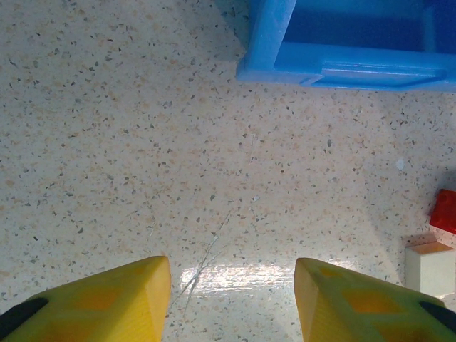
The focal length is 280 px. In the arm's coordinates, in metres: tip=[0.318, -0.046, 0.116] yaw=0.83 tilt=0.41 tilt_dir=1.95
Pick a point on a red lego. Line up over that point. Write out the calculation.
Red lego: at (444, 214)
Spot straight below the gripper: (204, 204)
Offset right in the image ≈ 0.188 m
Offset up in the image ≈ -0.013 m
Image right, in the arm's axes = (cos(yaw), sin(yaw)) = (cos(0.83), sin(0.83)) = (0.675, 0.738)
Image up, in the arm's axes = (-sin(yaw), cos(yaw)) = (-0.738, 0.675)
Move = offset right × image right + offset up × image up = 0.188 × (0.675, 0.738) + (-0.013) × (-0.738, 0.675) = (0.136, 0.130) m
Target = tip + move = (0.318, -0.046) + (0.136, 0.130) = (0.454, 0.084) m
Length of the move = √(0.136² + 0.130²) = 0.188 m
Lined up before the move (within 0.02 m)? 0.188 ≥ 0.02, so no
